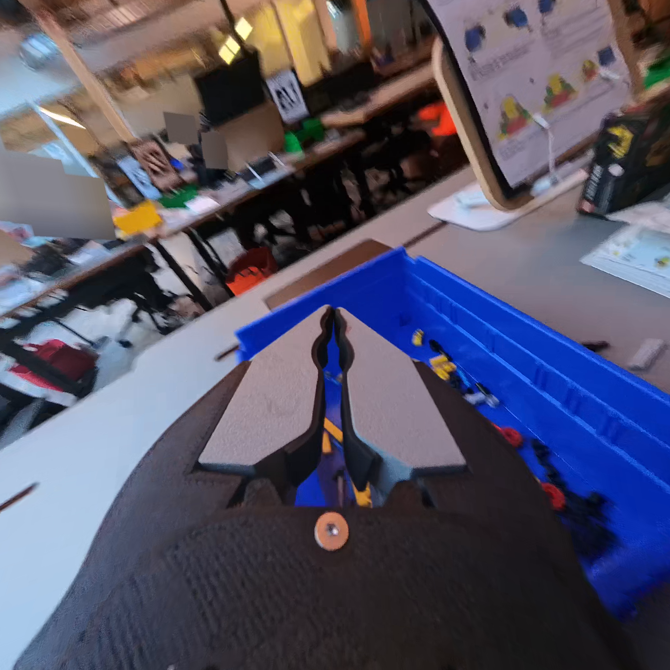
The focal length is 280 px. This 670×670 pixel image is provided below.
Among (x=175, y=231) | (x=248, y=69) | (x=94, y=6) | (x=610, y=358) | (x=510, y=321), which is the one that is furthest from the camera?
(x=94, y=6)

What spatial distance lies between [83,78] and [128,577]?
6904mm

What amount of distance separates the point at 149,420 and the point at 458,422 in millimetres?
464

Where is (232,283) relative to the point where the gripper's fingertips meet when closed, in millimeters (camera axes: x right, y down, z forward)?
(-652, -314, 1632)

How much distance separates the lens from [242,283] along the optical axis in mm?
1791

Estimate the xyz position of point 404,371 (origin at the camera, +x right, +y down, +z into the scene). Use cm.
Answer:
(2.3, 1.2, 9.1)

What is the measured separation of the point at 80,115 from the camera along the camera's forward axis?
4.79 m

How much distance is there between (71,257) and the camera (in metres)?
1.54

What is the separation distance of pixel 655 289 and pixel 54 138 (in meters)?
7.59

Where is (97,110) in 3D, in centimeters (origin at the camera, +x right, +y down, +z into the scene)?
(-405.7, -384.3, 480.3)

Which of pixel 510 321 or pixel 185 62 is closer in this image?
pixel 510 321

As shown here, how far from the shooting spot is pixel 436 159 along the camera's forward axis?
226.3 cm

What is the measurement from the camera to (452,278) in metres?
0.25

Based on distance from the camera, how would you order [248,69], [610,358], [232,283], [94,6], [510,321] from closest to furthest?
[510,321]
[610,358]
[248,69]
[232,283]
[94,6]

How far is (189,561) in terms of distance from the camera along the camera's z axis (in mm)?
46

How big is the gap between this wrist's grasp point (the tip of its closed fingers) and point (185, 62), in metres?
7.32

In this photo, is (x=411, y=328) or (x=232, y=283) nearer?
(x=411, y=328)

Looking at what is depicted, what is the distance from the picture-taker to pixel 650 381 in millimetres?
234

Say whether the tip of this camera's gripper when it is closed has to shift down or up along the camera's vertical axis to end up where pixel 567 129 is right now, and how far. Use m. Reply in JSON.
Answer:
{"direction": "up", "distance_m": 0.269}

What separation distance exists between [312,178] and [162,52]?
575.9cm

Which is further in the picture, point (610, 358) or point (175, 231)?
point (175, 231)

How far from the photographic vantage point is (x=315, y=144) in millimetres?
1729

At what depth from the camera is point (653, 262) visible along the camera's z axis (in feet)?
0.94

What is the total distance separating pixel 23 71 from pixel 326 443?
740.4 cm

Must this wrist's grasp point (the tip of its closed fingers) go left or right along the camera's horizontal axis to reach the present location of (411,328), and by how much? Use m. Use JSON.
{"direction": "right", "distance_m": 0.100}

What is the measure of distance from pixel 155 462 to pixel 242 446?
0.76 inches

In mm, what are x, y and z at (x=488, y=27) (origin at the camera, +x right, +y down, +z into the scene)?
(187, -376, 343)
